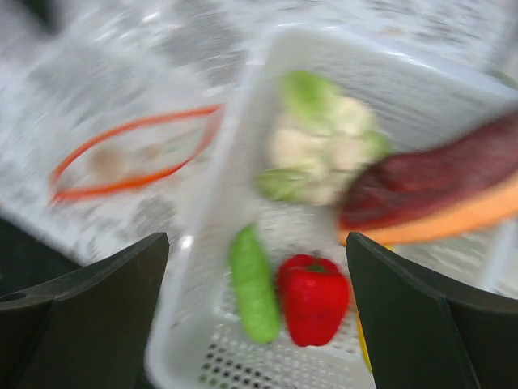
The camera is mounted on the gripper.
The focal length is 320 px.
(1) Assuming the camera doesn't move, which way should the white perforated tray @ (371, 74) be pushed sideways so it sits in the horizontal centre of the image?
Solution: left
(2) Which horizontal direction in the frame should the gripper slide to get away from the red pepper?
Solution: left
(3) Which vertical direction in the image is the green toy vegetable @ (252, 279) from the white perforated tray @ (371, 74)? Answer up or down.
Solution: down
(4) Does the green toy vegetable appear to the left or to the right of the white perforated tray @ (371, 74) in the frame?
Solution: left
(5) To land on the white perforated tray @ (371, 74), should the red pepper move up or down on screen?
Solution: up
